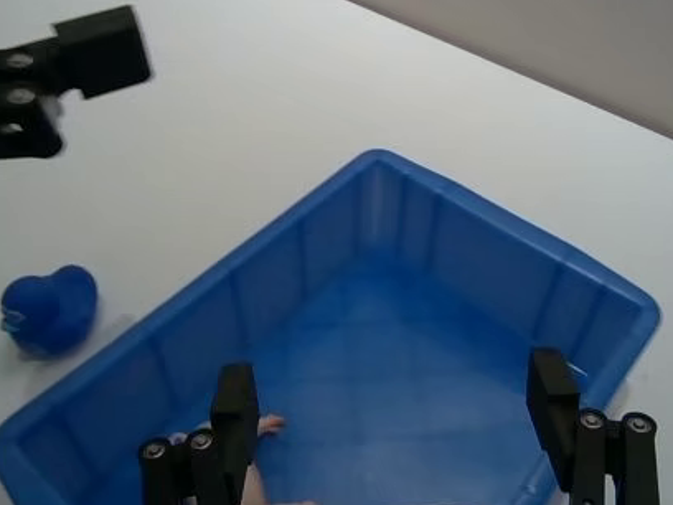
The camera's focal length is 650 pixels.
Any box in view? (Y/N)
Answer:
Y
